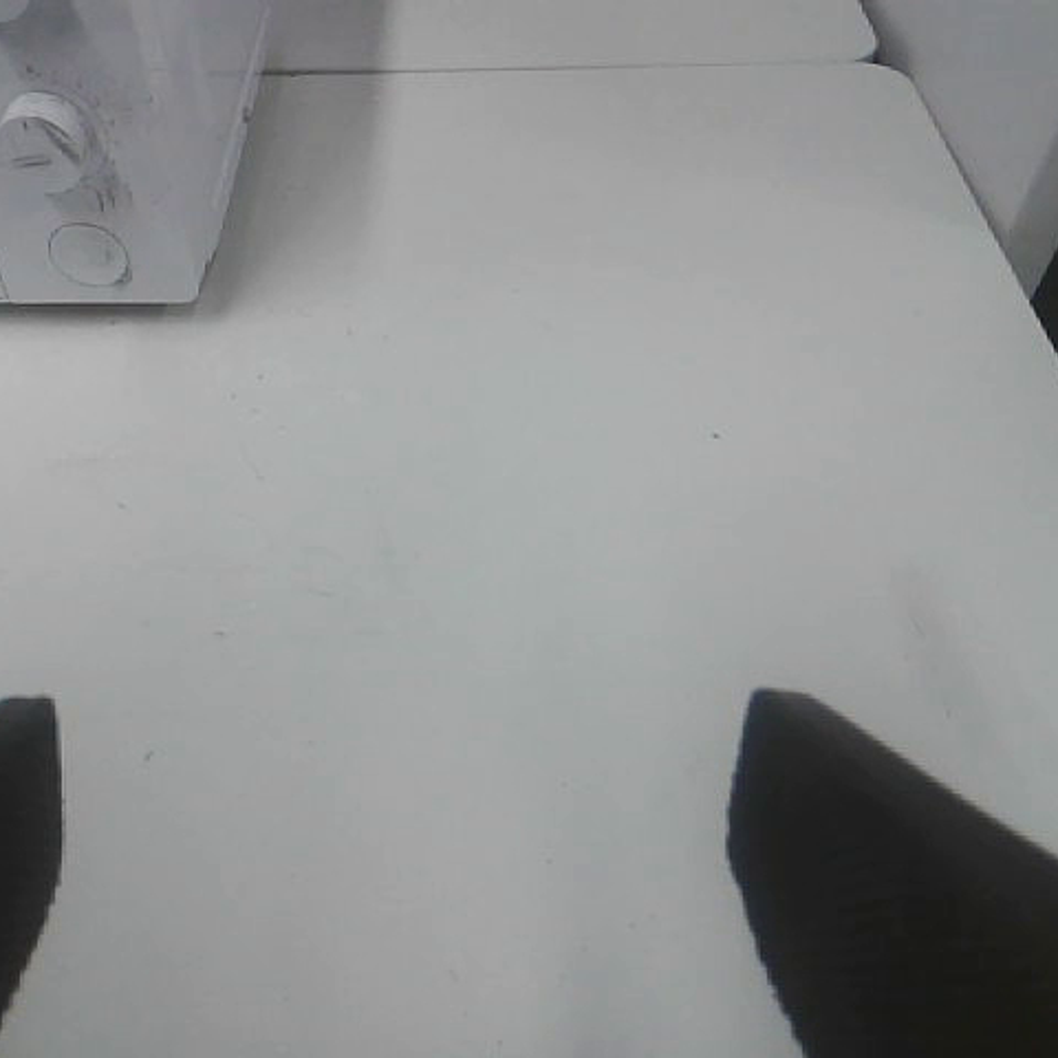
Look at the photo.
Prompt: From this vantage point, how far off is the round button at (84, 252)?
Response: Close to 0.509 metres.

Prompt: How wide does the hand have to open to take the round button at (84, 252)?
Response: About 0.035 metres.

